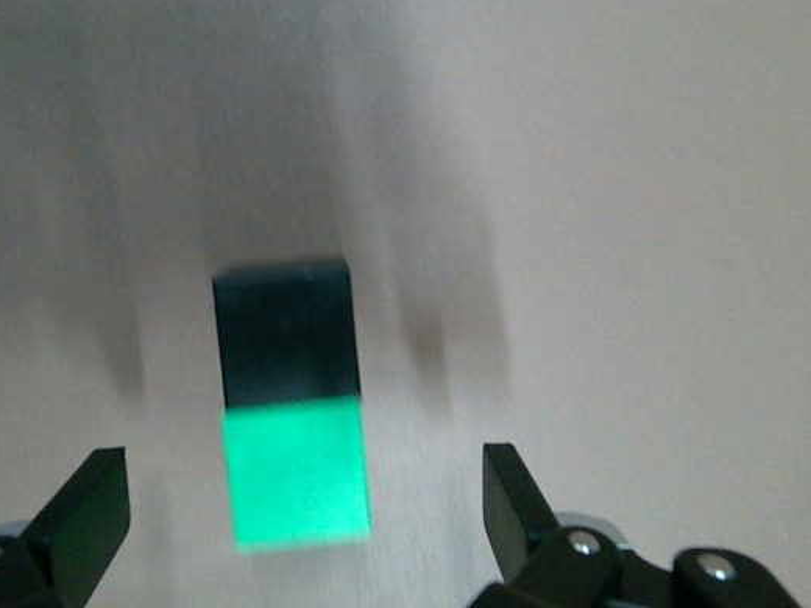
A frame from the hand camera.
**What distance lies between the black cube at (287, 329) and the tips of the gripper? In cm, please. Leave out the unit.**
4.5

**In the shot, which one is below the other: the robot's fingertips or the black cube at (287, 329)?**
the robot's fingertips

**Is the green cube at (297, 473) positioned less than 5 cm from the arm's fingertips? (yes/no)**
yes

